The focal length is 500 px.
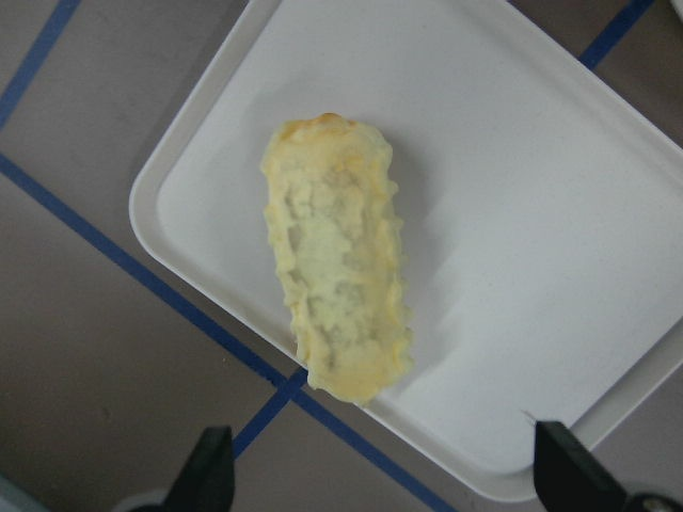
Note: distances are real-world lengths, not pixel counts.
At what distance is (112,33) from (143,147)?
0.207 feet

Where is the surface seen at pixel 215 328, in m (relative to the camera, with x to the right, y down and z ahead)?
(-0.080, 0.045, 0.308)

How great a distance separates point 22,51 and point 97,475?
27.3cm

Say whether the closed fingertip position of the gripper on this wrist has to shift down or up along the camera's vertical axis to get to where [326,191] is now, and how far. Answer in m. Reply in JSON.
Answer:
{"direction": "up", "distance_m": 0.089}

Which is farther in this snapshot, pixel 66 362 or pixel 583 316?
pixel 66 362

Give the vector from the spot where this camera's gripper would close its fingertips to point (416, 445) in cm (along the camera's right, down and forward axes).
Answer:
(3.4, 6.0, 14.9)

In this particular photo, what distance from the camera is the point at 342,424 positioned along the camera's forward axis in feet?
1.037

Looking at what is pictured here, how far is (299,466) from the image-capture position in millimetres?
326

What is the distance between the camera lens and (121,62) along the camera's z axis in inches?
10.89

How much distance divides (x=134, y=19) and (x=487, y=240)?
230mm

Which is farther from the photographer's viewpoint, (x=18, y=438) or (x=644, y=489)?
(x=18, y=438)

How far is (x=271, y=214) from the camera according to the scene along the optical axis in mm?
253

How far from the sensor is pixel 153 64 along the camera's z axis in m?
0.276

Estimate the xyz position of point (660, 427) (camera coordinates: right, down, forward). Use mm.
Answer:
(191, 103, 298)

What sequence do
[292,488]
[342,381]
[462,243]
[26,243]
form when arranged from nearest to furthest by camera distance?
1. [342,381]
2. [462,243]
3. [26,243]
4. [292,488]

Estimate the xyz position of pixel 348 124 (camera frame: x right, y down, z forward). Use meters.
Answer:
(0.002, -0.066, 0.247)

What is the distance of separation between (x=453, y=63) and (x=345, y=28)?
0.060 metres

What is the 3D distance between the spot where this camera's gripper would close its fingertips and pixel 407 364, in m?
0.105

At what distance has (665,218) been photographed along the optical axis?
270mm

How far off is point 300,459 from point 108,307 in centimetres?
15.6

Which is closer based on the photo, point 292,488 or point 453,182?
point 453,182

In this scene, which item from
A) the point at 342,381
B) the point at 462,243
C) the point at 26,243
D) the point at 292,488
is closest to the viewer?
the point at 342,381

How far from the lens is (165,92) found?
10.96 inches

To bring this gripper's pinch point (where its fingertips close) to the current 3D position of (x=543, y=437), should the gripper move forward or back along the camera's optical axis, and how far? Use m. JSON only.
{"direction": "back", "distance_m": 0.021}

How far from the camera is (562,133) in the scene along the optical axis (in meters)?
0.265

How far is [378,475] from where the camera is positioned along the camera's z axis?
32.3 cm

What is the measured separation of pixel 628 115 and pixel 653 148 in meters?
0.023
